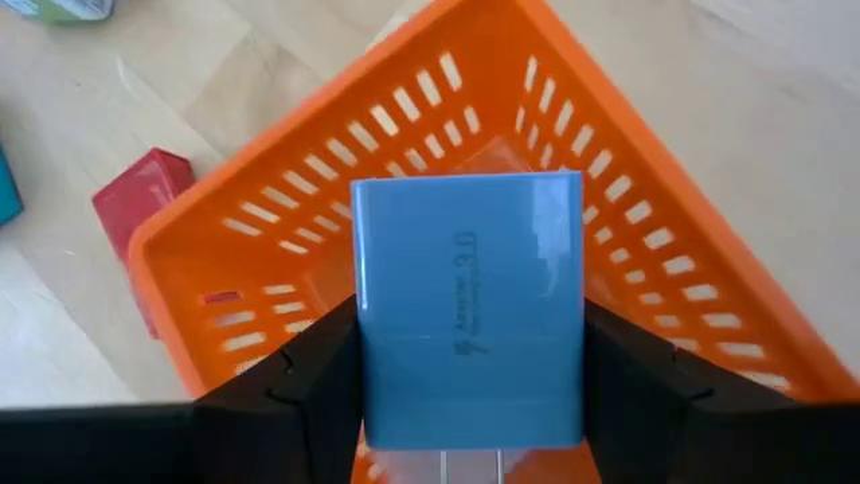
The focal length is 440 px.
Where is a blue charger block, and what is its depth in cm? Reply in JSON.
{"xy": [470, 239], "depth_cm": 7.7}
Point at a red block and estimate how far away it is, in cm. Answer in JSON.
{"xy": [151, 183], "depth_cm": 15.7}
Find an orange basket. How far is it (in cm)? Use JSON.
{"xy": [479, 86], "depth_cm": 12.0}
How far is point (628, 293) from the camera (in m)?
0.130
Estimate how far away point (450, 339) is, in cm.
8.0
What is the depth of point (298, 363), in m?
0.069
